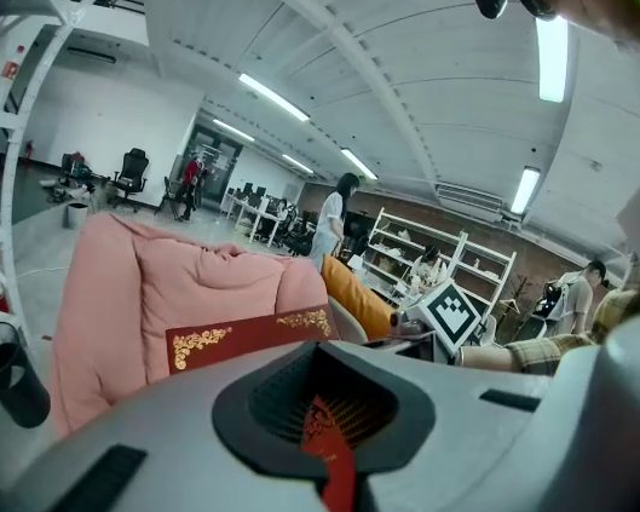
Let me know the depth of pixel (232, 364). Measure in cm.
About 7.3 centimetres.
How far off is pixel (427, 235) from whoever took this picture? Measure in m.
About 3.758 metres.
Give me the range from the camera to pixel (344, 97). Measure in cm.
About 226.4 centimetres.
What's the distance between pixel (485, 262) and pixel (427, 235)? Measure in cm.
About 134.9 centimetres.
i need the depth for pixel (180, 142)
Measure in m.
About 2.786 metres.
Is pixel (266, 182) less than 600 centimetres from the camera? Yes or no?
Yes.
